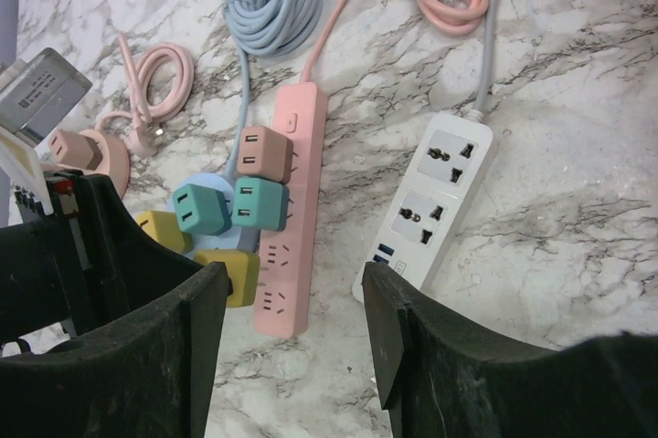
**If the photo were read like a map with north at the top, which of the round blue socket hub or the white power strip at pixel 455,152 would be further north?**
the white power strip

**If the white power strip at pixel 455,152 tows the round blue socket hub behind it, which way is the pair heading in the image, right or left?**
right

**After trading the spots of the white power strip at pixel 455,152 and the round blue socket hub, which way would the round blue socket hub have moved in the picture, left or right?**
right

